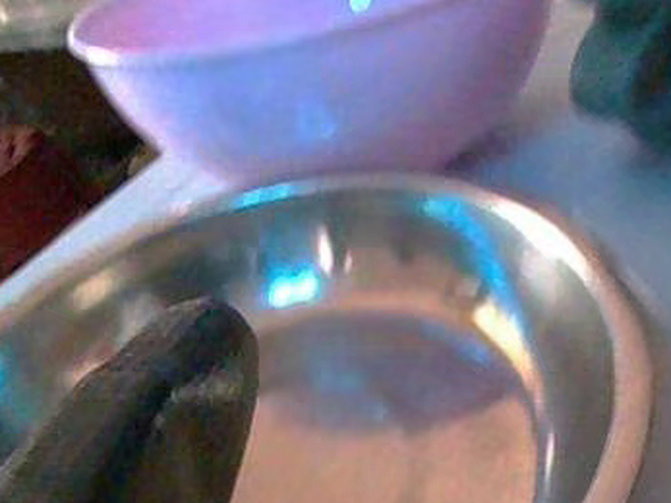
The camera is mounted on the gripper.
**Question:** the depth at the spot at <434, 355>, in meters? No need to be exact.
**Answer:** 0.17

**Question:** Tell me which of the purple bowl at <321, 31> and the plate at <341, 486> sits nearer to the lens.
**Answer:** plate

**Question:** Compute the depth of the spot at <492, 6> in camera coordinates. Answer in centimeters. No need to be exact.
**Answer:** 19

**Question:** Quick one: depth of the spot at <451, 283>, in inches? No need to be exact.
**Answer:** 7

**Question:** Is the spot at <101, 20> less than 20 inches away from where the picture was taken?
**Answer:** Yes

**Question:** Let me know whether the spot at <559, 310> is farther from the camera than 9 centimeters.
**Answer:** Yes

